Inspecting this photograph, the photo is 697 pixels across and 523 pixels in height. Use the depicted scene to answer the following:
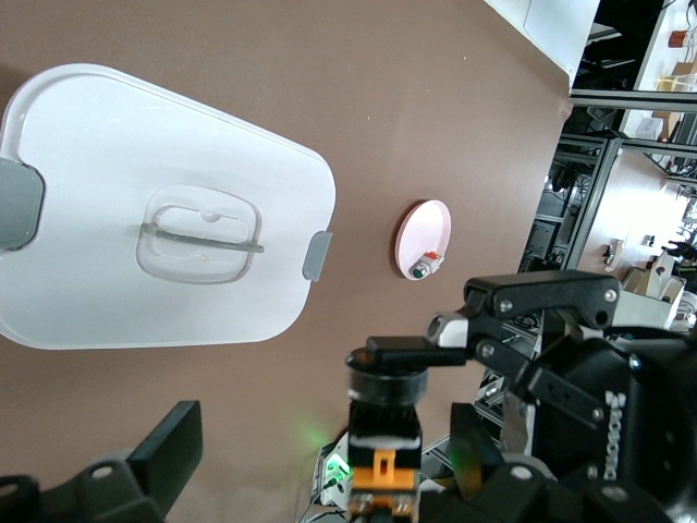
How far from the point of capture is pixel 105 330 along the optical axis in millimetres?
378

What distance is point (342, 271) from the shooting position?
0.803m

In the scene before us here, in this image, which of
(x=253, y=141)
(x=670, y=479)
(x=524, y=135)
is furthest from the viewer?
(x=524, y=135)

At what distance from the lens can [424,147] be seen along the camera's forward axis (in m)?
0.855

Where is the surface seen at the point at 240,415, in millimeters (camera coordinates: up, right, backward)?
(-263, -197, -740)

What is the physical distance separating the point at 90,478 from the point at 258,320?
402mm

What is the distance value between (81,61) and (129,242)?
215mm

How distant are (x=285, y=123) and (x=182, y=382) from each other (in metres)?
0.417

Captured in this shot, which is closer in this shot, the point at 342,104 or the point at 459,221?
the point at 342,104

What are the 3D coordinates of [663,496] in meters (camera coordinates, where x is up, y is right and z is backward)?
(-0.096, 0.131, -0.176)

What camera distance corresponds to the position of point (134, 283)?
1.258 ft

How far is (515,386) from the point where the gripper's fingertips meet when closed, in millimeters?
89

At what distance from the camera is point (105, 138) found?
33.1cm

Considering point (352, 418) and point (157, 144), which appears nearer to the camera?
point (352, 418)

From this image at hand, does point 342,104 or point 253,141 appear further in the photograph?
point 342,104

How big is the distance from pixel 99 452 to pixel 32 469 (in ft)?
0.245

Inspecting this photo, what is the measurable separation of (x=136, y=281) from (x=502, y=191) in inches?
39.39

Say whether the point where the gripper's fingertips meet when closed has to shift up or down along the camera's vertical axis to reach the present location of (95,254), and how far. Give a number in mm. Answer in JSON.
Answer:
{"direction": "up", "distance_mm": 72}

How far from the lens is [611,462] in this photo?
0.607 feet

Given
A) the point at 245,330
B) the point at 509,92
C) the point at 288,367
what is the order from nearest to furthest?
the point at 245,330 < the point at 288,367 < the point at 509,92

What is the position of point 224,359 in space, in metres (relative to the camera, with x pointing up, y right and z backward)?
(-0.149, -0.204, -0.677)

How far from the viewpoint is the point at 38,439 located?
51.7cm

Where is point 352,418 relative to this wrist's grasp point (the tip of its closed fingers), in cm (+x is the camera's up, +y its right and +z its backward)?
(-0.9, 1.0, -3.3)

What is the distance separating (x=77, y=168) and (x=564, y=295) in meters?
0.349

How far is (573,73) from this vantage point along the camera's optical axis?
1.234 m

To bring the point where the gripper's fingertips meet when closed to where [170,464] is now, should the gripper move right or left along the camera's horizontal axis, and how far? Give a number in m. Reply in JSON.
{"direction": "left", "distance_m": 0.044}

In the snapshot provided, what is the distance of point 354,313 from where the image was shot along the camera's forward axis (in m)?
0.868
